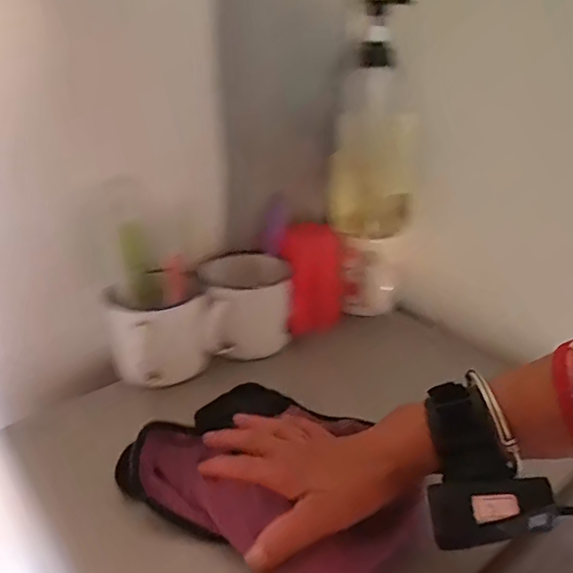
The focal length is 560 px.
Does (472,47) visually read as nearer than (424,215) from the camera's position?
Yes

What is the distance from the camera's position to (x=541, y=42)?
354 millimetres

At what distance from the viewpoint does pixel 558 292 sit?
1.409 ft

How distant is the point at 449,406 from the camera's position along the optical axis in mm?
346

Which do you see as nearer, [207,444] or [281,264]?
[207,444]

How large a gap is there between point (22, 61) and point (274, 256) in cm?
29.5

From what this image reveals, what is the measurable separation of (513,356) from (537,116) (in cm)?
25.2

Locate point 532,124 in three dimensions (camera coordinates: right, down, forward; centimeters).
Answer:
(16.9, -11.1, 38.1)

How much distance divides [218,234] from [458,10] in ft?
1.010

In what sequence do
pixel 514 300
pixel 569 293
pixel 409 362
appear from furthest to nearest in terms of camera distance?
1. pixel 409 362
2. pixel 514 300
3. pixel 569 293

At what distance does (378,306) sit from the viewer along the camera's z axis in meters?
0.629

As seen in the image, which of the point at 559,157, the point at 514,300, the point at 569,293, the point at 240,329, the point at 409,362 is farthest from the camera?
the point at 409,362

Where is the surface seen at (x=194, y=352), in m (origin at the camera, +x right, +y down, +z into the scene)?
(-0.087, 0.062, 0.529)

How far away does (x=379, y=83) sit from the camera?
58.0cm

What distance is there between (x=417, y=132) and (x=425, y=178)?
45mm

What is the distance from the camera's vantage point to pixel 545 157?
375 millimetres

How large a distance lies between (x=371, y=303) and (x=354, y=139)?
18.3 cm

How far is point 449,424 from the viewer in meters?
0.345

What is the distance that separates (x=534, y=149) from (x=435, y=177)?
156mm

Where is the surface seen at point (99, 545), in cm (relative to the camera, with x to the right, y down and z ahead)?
(-12.7, 17.7, 38.2)

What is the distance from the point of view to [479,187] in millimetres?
475

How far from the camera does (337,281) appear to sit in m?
0.631

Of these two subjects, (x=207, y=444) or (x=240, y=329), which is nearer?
(x=207, y=444)
